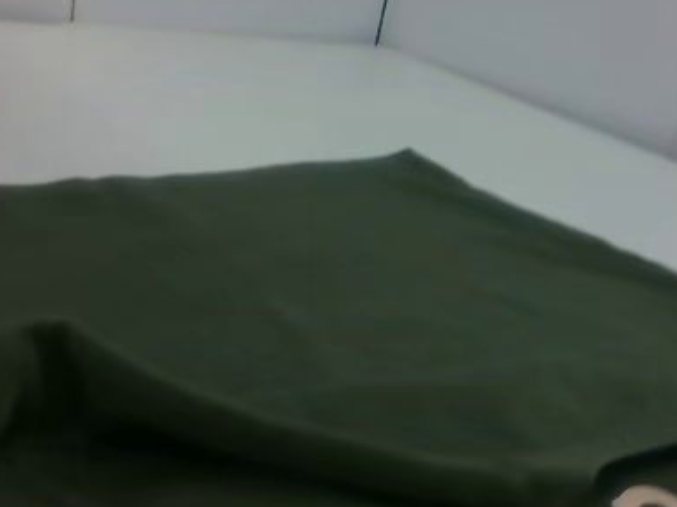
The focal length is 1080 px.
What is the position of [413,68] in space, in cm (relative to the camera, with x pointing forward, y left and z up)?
(114.5, -7.8, 19.3)

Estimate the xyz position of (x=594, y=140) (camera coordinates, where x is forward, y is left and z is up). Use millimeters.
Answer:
(999, -232, 101)

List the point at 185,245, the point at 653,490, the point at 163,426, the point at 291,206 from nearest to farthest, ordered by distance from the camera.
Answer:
the point at 163,426, the point at 653,490, the point at 185,245, the point at 291,206

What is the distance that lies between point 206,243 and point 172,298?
0.075 m

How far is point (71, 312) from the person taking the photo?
0.433m

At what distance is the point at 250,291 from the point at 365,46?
0.748 metres

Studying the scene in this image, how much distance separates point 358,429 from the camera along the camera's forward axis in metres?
0.387

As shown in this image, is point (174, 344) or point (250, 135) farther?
point (250, 135)

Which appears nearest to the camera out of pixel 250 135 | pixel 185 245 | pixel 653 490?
pixel 653 490

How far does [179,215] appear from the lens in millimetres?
569

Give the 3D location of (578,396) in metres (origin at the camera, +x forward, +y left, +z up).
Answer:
(0.456, -0.101, -0.060)

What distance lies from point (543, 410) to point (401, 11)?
85.0 cm

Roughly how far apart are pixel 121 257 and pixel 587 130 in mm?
644

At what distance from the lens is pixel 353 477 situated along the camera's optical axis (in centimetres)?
33.5

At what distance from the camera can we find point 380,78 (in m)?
1.051

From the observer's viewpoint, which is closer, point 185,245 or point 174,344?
point 174,344

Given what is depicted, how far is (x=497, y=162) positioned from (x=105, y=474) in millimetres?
569

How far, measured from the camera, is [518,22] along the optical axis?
111.8 centimetres

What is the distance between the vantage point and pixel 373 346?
18.26 inches

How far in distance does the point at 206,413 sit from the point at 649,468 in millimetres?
179

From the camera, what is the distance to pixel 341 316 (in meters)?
0.488

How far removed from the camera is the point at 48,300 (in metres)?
0.439
